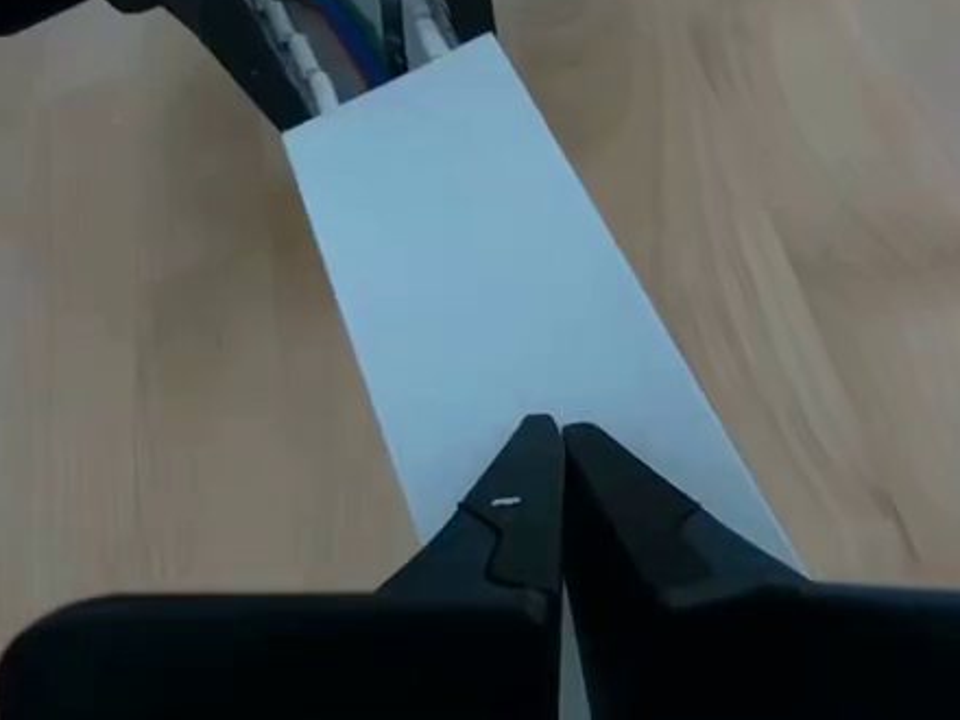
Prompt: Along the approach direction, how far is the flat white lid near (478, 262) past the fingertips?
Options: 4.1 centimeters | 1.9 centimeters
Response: 1.9 centimeters

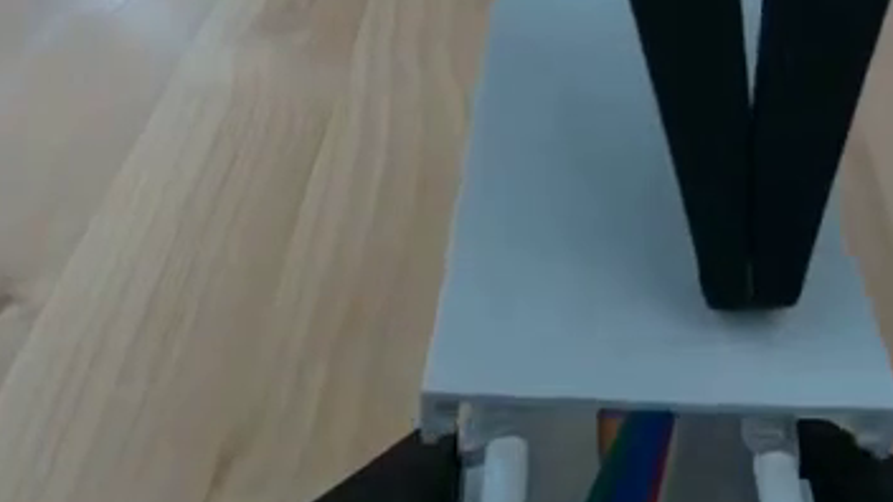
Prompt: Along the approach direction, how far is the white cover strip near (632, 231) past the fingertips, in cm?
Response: 0.9 centimeters.

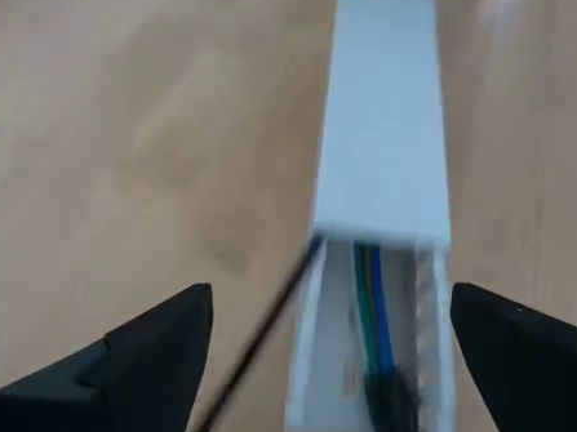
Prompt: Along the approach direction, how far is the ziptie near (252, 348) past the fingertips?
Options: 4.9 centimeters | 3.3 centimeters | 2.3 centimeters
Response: 4.9 centimeters

